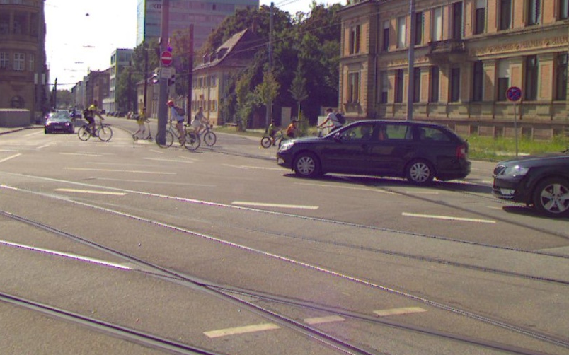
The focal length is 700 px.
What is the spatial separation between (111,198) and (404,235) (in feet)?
16.3

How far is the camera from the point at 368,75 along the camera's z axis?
198 feet

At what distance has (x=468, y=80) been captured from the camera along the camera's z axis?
159ft

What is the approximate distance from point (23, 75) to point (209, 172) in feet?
210

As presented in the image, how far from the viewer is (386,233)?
9.01m

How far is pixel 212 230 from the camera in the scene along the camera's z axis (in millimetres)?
8708

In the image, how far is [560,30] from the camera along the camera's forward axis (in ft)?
131

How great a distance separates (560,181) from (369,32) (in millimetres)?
50286

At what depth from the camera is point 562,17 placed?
131 feet

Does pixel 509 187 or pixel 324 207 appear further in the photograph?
pixel 509 187

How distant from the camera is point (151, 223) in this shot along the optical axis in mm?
9097

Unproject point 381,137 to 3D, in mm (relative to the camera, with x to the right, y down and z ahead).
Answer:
(2171, -889, 16283)

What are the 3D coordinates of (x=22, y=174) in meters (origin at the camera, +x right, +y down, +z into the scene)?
(-5.79, -0.06, 15.01)

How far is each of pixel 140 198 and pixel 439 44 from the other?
41.1m

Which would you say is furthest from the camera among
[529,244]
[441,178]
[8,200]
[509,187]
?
[441,178]

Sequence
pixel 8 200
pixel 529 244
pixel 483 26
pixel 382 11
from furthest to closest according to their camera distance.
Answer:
pixel 382 11 → pixel 483 26 → pixel 8 200 → pixel 529 244

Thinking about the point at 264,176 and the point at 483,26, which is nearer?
the point at 264,176

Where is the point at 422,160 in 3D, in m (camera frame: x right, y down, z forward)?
(3.01, -0.38, 16.07)

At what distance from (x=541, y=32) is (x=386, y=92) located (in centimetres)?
1974

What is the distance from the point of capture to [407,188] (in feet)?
49.0

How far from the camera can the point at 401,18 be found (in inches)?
2246

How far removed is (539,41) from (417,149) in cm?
2893
